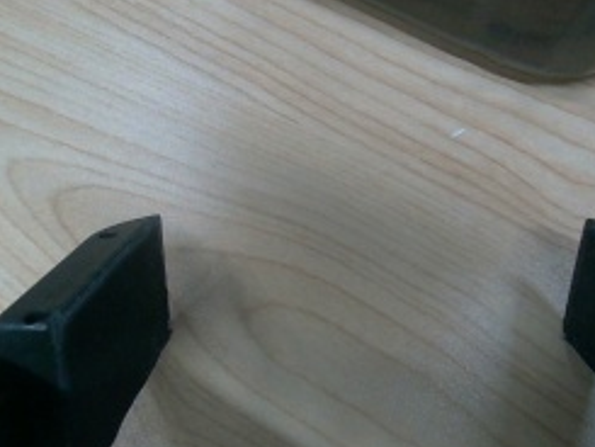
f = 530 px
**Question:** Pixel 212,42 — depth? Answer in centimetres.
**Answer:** 13.9 cm.

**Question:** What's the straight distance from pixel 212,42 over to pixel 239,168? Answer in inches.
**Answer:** 1.6 in.

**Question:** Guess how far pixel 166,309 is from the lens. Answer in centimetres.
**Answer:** 10.1 cm.

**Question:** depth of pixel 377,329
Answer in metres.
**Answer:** 0.101 m.

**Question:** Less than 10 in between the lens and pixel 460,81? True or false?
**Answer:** True.

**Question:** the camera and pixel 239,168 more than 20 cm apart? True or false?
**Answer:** False.

